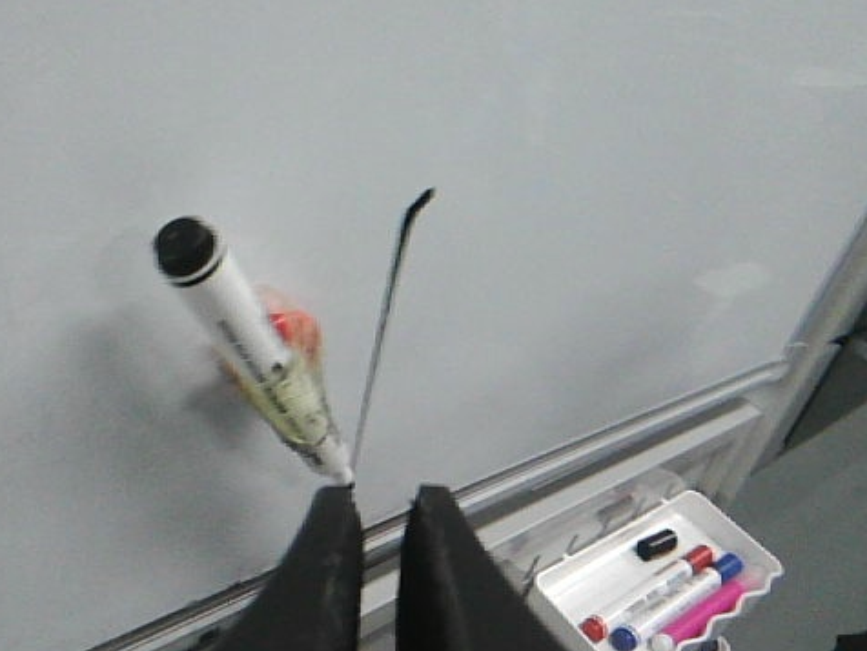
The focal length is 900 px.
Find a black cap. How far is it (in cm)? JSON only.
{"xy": [186, 241], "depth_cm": 20.3}
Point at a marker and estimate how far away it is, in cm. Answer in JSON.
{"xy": [279, 378], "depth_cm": 23.9}
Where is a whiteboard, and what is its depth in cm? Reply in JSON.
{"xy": [654, 99], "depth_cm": 33.3}
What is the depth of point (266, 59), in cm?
21.2
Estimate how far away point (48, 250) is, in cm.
20.2
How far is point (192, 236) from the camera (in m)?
0.20
